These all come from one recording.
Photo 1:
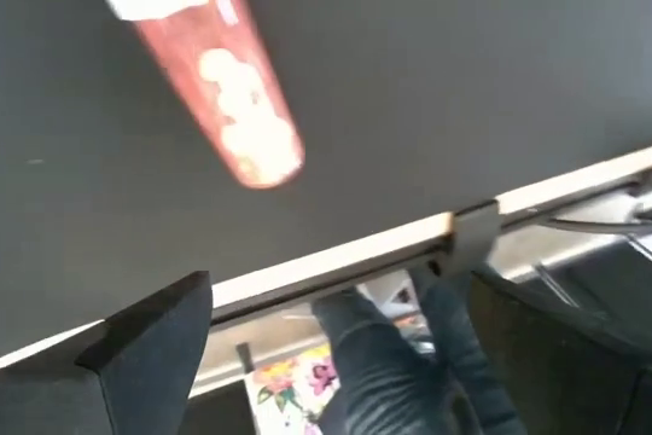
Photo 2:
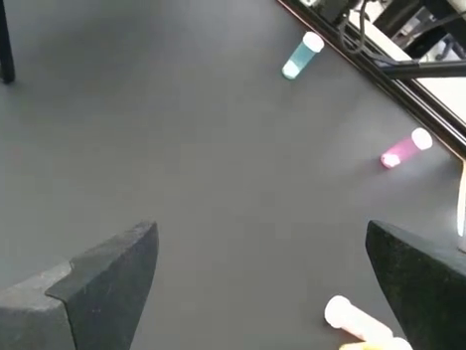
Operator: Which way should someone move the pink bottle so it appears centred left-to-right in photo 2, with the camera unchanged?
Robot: Left.
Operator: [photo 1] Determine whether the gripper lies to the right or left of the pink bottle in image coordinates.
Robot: Right.
